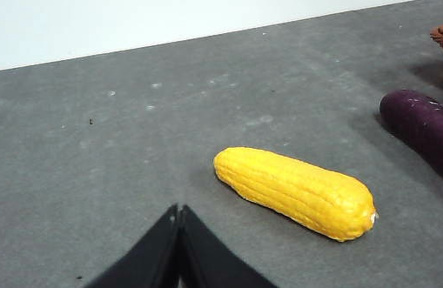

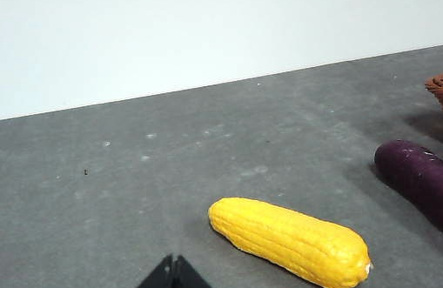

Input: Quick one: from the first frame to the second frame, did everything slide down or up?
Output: down
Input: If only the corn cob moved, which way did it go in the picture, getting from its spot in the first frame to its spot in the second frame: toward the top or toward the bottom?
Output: toward the bottom
